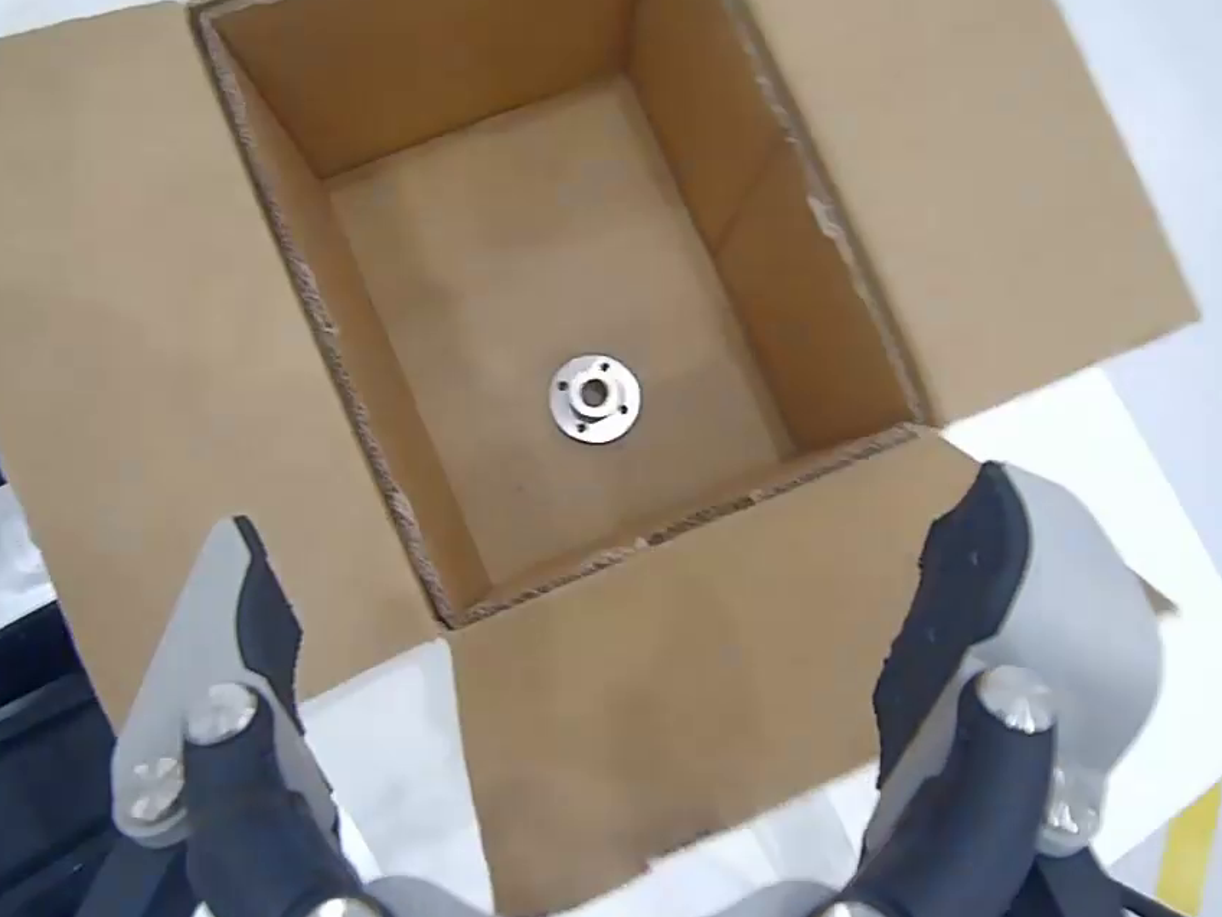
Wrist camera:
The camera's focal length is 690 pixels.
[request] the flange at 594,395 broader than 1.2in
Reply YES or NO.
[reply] YES
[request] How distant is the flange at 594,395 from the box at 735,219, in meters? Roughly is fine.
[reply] 0.14
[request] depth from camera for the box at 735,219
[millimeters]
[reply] 404
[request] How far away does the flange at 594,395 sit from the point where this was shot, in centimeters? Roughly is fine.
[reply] 44
